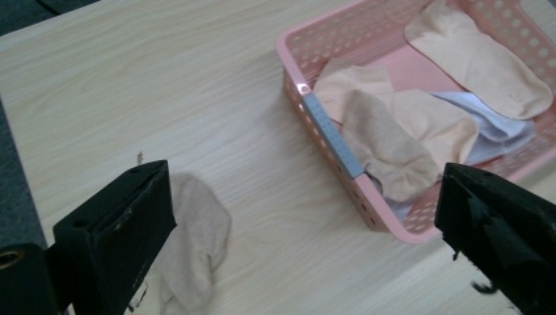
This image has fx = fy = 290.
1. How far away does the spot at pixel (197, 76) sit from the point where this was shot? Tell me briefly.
Estimated at 13.2 inches.
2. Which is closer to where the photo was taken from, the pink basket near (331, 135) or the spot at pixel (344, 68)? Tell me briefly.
Pretty sure it's the pink basket near (331, 135).
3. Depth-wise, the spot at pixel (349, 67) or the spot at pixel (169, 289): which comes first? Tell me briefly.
It looks like the spot at pixel (169, 289) is nearer.
